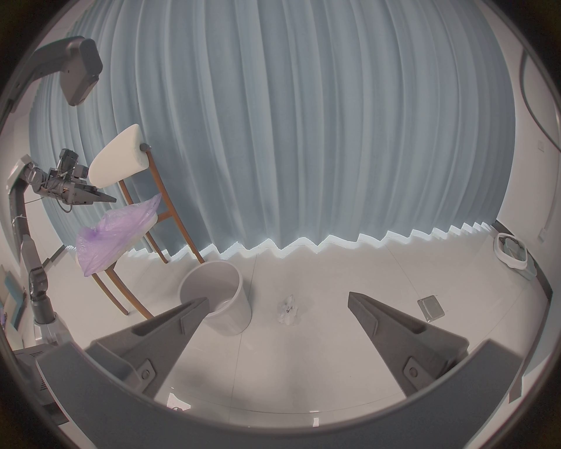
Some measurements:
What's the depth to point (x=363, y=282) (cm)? 65.1 centimeters
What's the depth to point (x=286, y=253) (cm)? 85.3 centimeters
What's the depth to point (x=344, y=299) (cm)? 59.1 centimeters
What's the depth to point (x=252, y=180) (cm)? 72.5 centimeters
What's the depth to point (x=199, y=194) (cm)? 72.0 centimeters
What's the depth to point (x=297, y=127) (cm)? 57.3 centimeters
